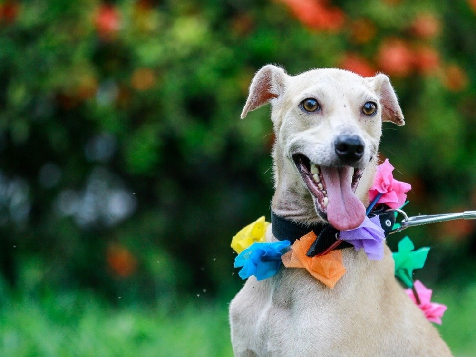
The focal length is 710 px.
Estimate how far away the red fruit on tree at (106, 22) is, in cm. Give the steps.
Endpoints: (106, 3), (106, 40)
True size ≈ 30.5 cm
Apparent size = 40 - 3 = 37 px
Distance from the camera = focal length * true size / apparent size = 710 * 30.5 / 37 = 585.3 cm
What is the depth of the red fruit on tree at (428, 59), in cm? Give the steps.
Endpoints: (425, 44), (425, 74)
True size ≈ 27.9 cm
Apparent size = 74 - 44 = 30 px
Distance from the camera = focal length * true size / apparent size = 710 * 27.9 / 30 = 660.3 cm
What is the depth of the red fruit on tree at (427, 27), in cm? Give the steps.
Endpoints: (411, 27), (440, 26)
True size ≈ 27.9 cm
Apparent size = sqrt((440 - 411)^2 + (27 - 26)^2) = 29 px
Distance from the camera = focal length * true size / apparent size = 710 * 27.9 / 29 = 683.1 cm
